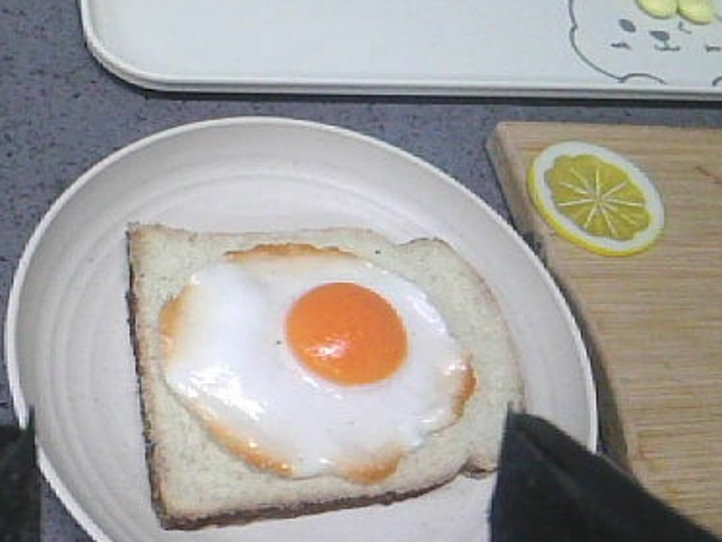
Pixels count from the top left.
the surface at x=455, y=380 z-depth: 32.7 centimeters
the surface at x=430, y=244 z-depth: 36.3 centimeters
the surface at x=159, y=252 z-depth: 32.4 centimeters
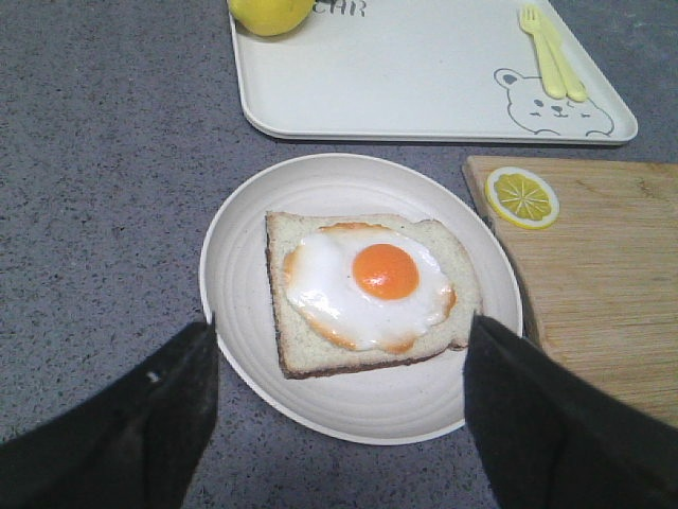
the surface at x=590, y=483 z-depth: 7.0 centimeters
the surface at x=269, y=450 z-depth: 27.0 centimeters
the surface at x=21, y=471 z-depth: 6.3 centimeters
